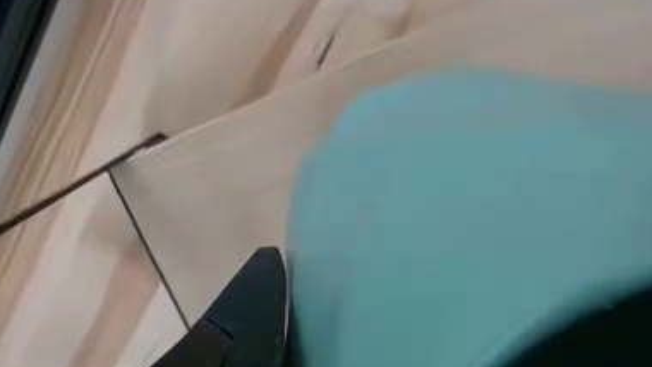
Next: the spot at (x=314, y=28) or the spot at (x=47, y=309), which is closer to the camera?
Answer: the spot at (x=314, y=28)
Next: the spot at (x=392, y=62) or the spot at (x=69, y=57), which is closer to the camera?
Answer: the spot at (x=392, y=62)
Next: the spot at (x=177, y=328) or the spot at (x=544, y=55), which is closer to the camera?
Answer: the spot at (x=544, y=55)
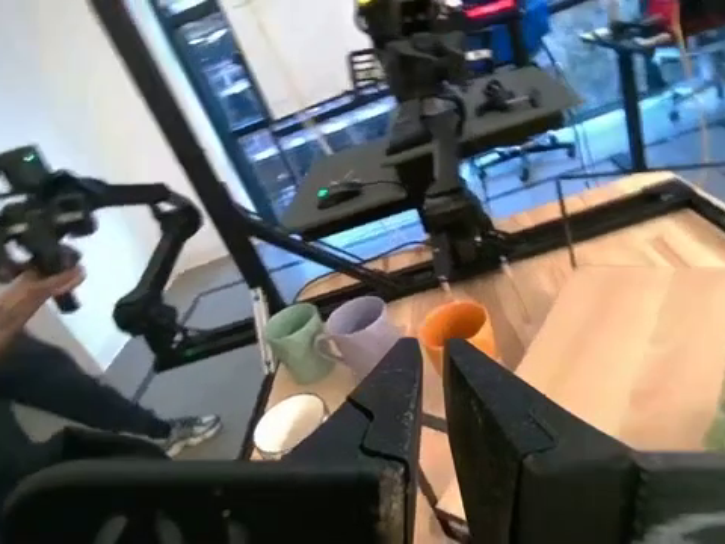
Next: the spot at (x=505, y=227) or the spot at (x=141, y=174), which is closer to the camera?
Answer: the spot at (x=505, y=227)
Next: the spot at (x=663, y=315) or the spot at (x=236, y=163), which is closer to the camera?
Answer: the spot at (x=663, y=315)
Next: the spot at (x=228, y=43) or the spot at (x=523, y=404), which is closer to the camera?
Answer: the spot at (x=523, y=404)
